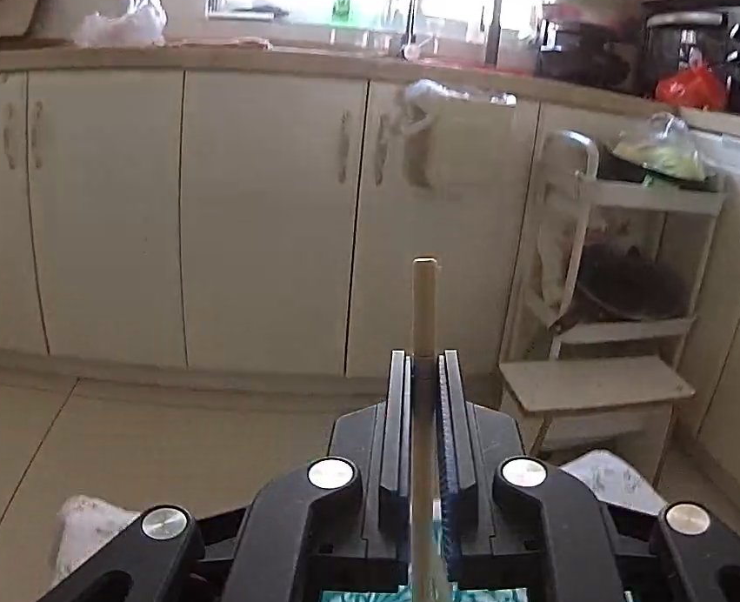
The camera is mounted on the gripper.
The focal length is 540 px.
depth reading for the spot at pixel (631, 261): 108.0 centimetres.
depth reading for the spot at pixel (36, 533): 76.4 centimetres.
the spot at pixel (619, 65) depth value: 131.4 centimetres.
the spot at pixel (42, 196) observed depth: 99.5 centimetres.
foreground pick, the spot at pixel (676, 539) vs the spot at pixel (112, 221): The spot at pixel (676, 539).
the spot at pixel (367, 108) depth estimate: 100.4 centimetres.
